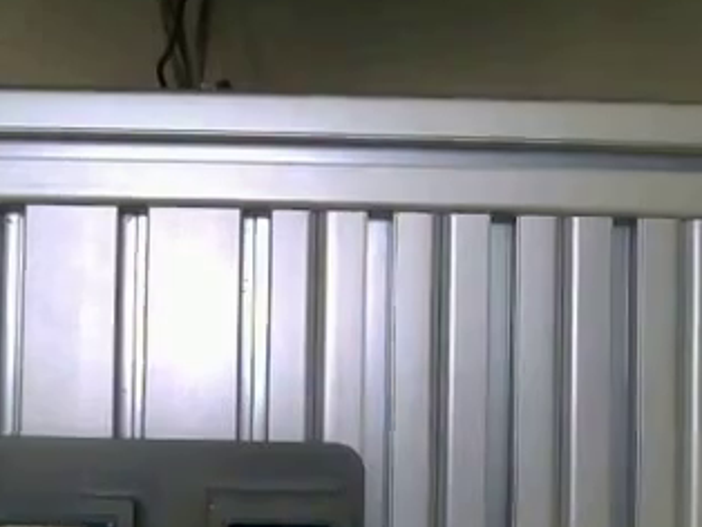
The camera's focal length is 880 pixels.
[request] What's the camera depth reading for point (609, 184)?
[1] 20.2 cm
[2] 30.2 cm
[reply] 2
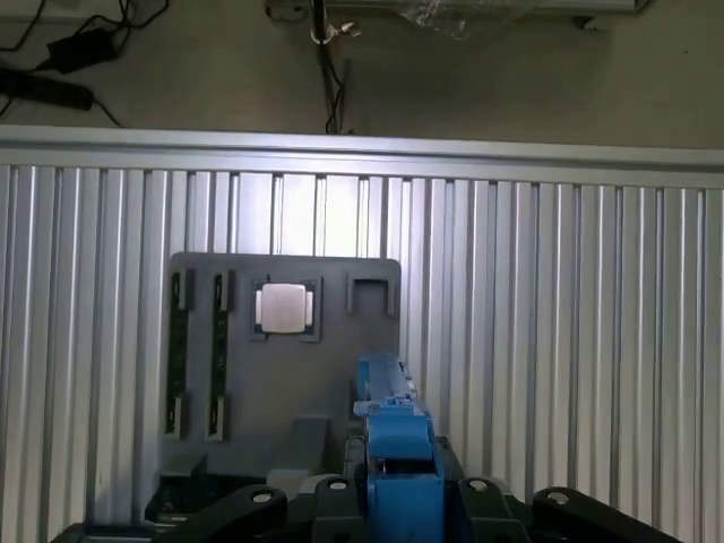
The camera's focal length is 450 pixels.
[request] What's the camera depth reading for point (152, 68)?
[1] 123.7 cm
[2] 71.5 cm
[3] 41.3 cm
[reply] 1
